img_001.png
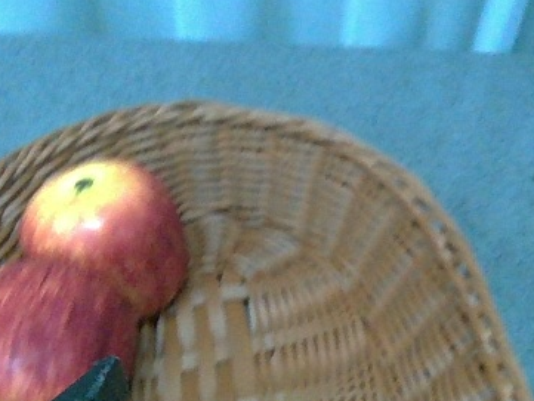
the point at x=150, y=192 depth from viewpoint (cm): 25.8
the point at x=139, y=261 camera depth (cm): 24.7
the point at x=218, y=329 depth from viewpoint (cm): 28.1
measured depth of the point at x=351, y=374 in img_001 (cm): 26.4
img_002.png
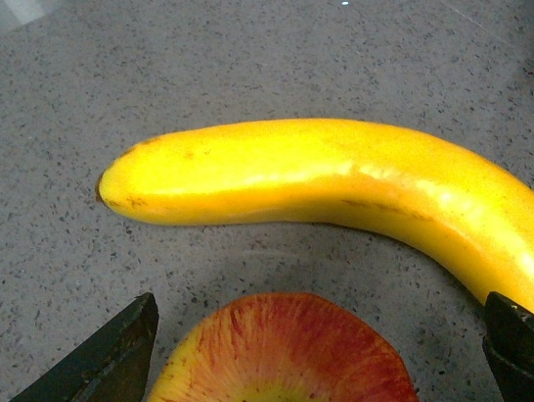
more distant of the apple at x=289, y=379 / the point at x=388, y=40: point at x=388, y=40
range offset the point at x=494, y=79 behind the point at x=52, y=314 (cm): 4.0
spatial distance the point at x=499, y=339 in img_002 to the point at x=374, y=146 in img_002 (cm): 7.4
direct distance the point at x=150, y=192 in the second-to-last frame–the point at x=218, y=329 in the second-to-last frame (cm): 7.4
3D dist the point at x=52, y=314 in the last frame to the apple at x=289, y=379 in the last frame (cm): 12.0
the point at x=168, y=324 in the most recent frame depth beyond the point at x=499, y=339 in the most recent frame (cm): 6.4
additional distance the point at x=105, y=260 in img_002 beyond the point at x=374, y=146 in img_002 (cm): 3.0
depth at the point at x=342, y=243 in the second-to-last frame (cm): 30.3
